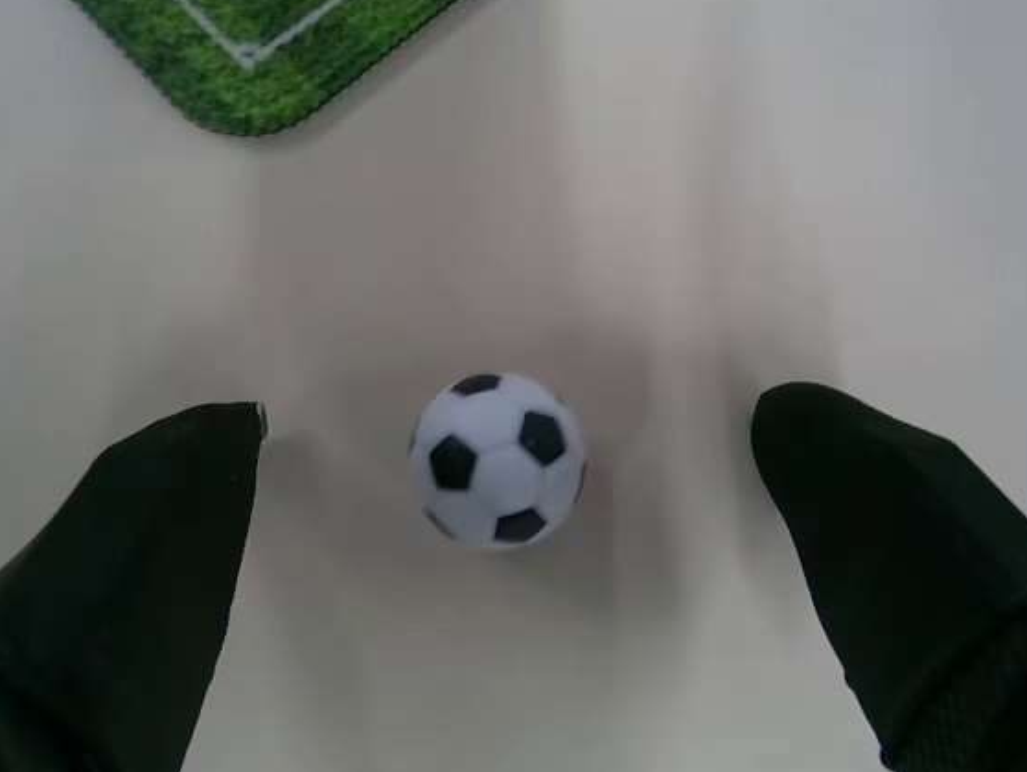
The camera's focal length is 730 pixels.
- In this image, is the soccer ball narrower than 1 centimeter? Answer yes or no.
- no
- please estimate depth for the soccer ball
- 8.9 centimeters
